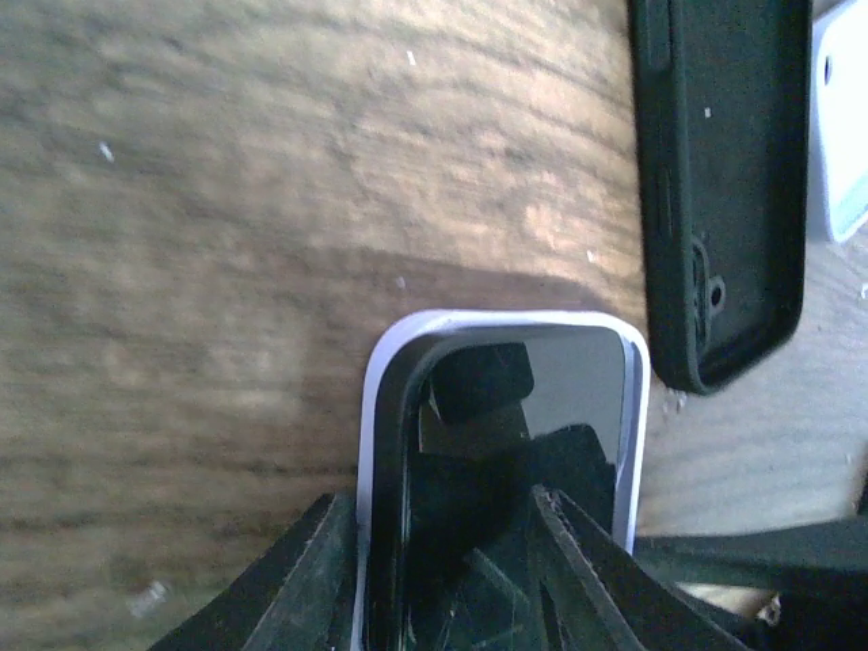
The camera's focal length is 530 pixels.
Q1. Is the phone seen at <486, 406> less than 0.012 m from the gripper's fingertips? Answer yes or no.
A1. no

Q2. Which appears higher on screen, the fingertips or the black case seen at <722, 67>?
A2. The black case seen at <722, 67> is higher in the image.

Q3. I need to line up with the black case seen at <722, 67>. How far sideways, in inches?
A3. From here, 3.1 in right.

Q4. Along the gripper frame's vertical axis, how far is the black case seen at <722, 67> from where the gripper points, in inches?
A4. Go 3.0 in up.

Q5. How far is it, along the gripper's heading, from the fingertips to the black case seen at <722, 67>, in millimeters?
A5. About 93 mm along the axis.

